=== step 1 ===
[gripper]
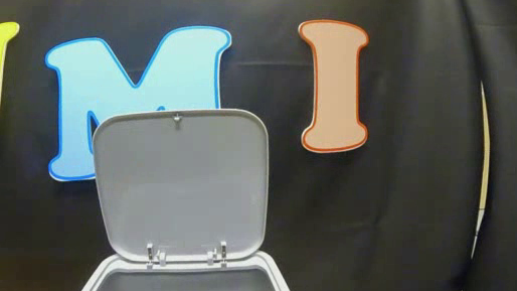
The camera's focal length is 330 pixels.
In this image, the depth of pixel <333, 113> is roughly 618 mm.
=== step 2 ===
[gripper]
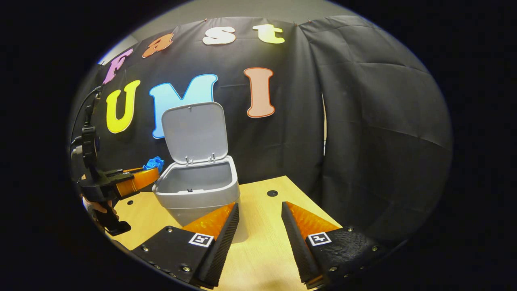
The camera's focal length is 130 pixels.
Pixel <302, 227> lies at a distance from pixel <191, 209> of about 242 mm.
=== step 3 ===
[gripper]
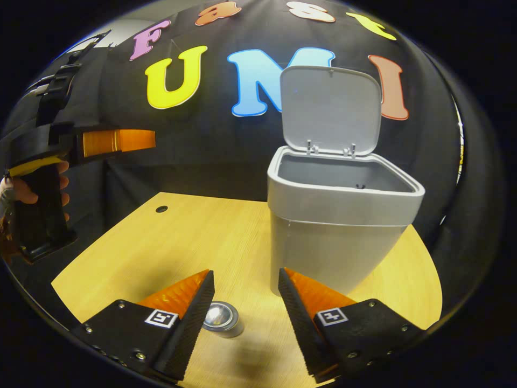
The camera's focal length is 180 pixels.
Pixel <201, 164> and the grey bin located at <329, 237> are 573 mm apart.
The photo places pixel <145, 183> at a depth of 737 mm.
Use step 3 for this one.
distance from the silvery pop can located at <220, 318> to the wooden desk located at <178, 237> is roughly 372 mm
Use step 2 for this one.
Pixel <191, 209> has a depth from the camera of 223 mm.
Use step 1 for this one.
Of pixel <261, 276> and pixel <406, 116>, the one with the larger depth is pixel <406, 116>.
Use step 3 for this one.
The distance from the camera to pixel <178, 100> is 490 mm.
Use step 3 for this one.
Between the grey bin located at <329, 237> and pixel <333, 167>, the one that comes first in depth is the grey bin located at <329, 237>.
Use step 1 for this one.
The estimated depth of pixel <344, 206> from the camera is 646 mm.
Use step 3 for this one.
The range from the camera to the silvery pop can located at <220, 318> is 174 mm.
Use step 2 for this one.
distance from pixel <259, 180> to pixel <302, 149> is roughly 324 mm
